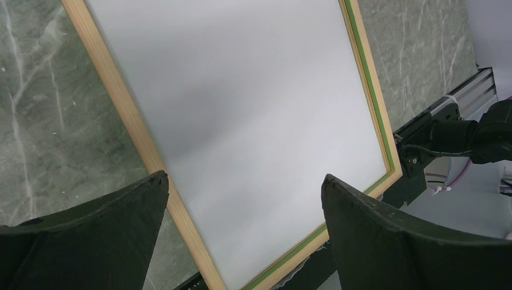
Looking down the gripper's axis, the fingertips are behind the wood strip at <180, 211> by 1.1 in.
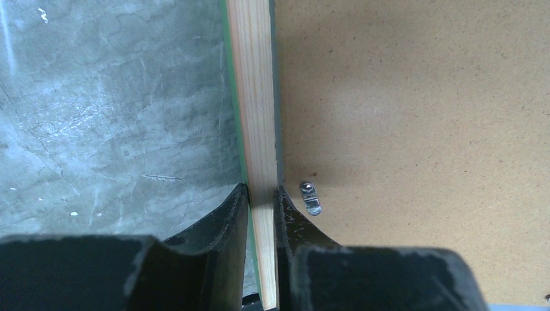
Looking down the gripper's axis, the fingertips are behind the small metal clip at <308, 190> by 0.6 in.
